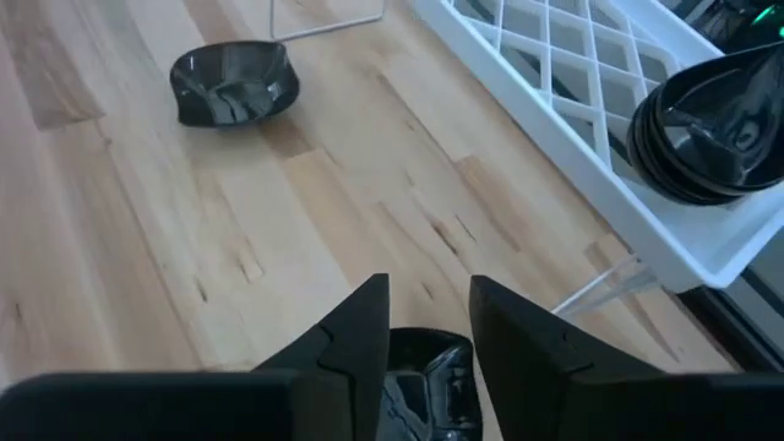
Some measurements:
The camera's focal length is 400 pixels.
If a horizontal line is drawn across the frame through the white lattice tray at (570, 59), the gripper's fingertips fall below it.
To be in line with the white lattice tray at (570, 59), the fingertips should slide 0.074 m to the right.
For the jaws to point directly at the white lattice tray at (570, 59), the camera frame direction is up.
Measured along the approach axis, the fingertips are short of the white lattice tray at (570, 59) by 0.108 m.
